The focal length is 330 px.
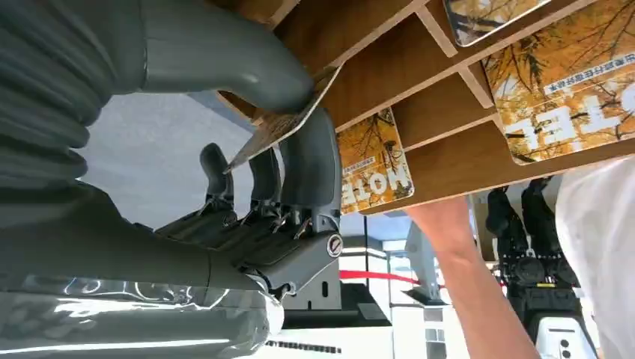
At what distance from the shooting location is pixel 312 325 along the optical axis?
1002mm

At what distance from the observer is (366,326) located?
3.351 feet

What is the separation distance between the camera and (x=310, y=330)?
39.00 inches

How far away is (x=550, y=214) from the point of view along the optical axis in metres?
1.883
